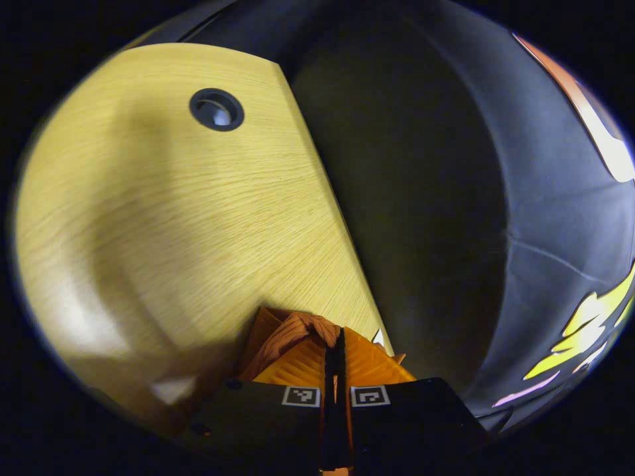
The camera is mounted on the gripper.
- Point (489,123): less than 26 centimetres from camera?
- Yes.
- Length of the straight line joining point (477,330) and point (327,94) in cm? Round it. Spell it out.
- Forty centimetres.
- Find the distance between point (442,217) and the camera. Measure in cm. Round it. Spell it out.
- Eighteen centimetres.
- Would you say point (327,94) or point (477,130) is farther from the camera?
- Point (327,94).
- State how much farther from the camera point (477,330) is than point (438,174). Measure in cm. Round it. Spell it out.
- Five centimetres.
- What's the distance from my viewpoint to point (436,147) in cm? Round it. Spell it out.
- Fifteen centimetres.
